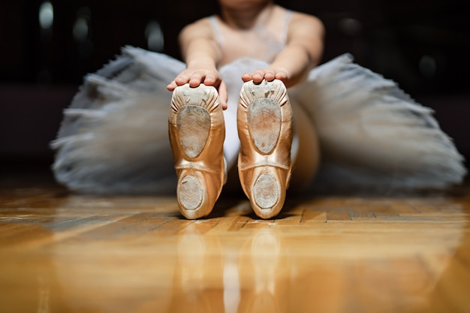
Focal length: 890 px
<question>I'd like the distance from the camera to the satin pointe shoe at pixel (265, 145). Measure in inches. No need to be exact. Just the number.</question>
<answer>55</answer>
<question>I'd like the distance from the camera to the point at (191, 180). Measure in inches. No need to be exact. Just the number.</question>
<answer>55</answer>
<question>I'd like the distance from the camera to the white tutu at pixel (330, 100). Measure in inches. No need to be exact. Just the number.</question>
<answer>70</answer>
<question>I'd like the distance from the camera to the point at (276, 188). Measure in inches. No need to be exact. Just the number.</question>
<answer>55</answer>
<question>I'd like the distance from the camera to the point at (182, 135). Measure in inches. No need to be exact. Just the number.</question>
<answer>54</answer>
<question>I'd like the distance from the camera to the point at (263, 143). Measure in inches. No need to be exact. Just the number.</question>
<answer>55</answer>
